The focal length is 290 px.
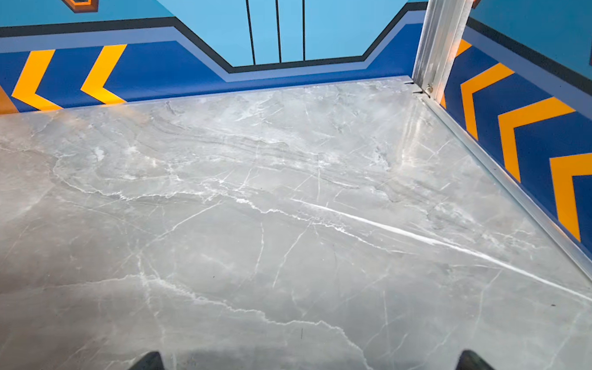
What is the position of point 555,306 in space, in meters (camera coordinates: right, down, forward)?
(0.175, 0.077, 0.186)

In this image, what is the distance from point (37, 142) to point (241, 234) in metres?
0.274

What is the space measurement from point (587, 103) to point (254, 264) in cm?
32.3

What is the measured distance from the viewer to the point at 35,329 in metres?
0.189

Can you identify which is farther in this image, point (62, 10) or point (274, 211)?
point (62, 10)

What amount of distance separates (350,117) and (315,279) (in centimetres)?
21.8

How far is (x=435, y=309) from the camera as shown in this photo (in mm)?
188

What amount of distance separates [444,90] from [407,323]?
38.4 cm

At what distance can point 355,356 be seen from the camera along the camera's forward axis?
16.9 centimetres

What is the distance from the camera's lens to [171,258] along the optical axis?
225mm

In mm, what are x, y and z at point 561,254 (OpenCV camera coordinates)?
(205, 50, 214)

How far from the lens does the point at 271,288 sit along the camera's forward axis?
204 mm

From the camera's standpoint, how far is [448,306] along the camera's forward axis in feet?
0.619

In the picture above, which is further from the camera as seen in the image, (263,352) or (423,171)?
(423,171)

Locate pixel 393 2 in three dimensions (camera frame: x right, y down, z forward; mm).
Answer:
(138, -238, 418)

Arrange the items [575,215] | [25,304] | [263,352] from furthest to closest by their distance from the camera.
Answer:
[575,215] → [25,304] → [263,352]

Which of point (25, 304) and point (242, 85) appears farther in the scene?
point (242, 85)

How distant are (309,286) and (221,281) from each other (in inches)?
2.49

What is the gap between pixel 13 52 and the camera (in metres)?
0.384

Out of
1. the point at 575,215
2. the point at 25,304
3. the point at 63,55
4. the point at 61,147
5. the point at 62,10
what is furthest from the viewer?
the point at 63,55

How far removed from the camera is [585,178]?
0.261 m

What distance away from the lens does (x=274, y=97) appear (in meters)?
0.404

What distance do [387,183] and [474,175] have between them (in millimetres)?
86
